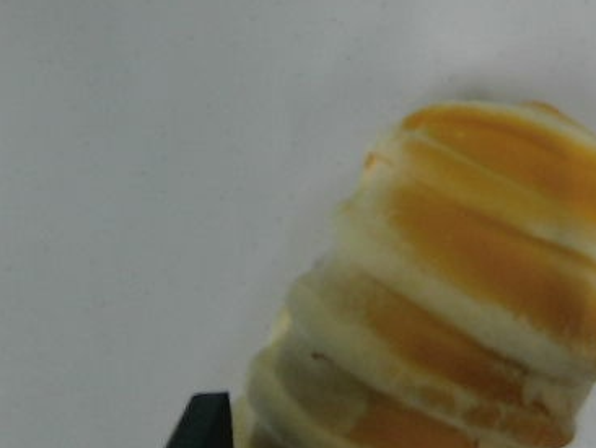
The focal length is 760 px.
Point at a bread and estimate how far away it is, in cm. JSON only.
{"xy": [435, 357], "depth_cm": 14.1}
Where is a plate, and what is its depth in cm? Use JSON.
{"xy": [153, 57], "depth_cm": 17.7}
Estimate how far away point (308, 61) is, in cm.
17.7
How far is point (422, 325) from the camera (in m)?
0.142
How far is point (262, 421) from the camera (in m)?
0.150
